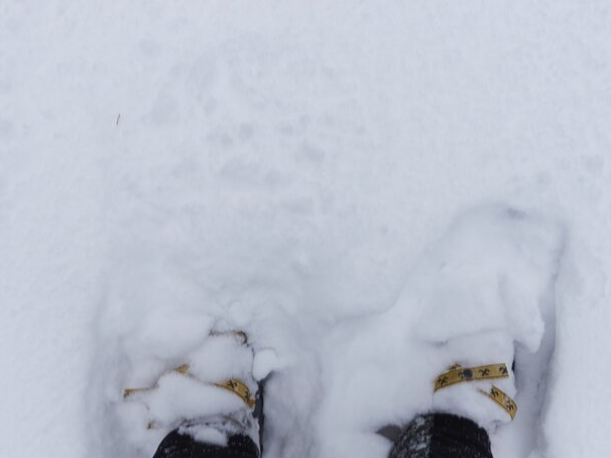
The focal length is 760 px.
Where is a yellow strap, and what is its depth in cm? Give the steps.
Pixel: (225, 384)
Opposite edges: (122, 389), (250, 389)
Size in the image = 250 - 122 = 128 px
Actual size ≈ 13.0 cm
Distance = focal length · actual size / size in the image = 760 · 13.0 / 128 = 77.2 cm
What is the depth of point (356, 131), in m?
0.766
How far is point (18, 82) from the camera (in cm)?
77.5
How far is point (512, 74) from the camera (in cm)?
76.6
